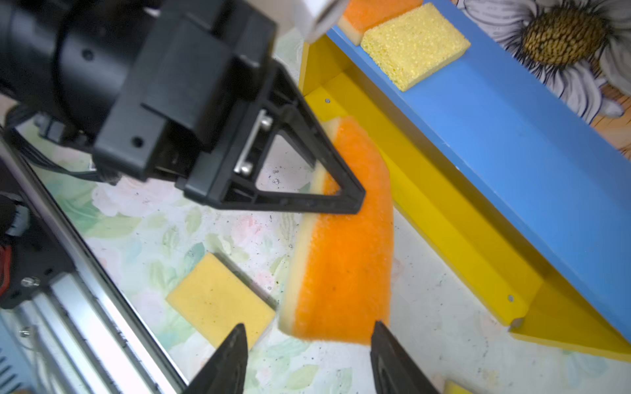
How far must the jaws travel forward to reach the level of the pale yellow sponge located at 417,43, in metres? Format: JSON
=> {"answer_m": 0.248}
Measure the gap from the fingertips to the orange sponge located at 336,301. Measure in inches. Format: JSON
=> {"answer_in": 1.1}
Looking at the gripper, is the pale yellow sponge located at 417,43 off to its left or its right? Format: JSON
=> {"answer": "right"}
